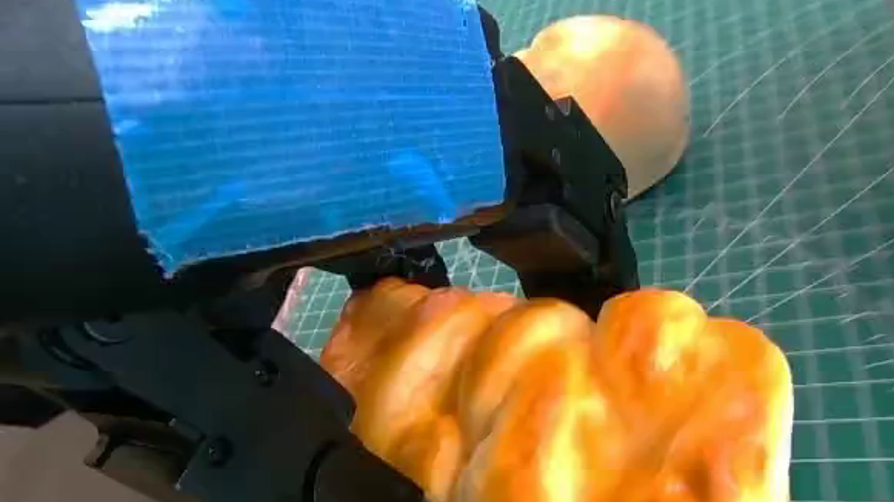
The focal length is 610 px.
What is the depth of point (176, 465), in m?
0.076
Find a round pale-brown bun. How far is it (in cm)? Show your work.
Pixel: (613, 63)
Edges: (566, 18), (679, 159)
Span in pixels = sqrt((679 - 566)^2 + (159 - 18)^2) = 181 px
True span ≈ 6.0 cm
Depth = focal length * true span / span in pixels = 610 * 6.0 / 181 = 20.2 cm
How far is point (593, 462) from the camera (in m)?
0.110
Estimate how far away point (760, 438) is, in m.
0.097
